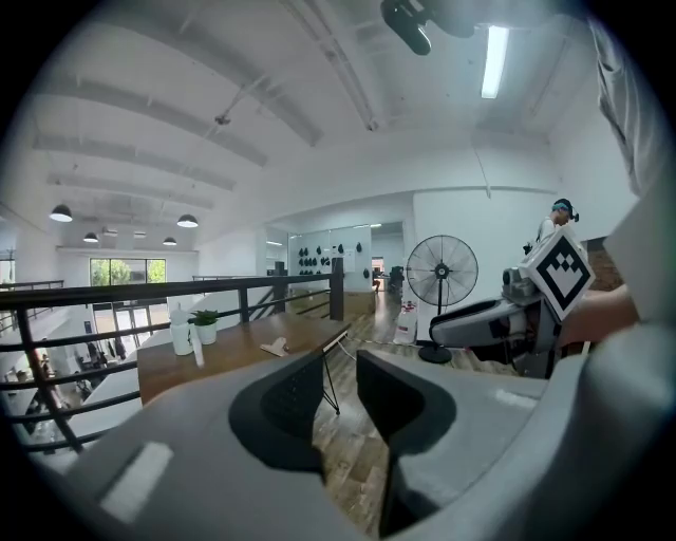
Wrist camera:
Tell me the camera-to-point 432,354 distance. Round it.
Roughly 169cm

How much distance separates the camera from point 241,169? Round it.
Roughly 313cm

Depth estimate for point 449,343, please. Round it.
Roughly 15cm

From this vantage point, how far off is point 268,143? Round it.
Roughly 254cm

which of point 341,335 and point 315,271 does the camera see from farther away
Point 315,271

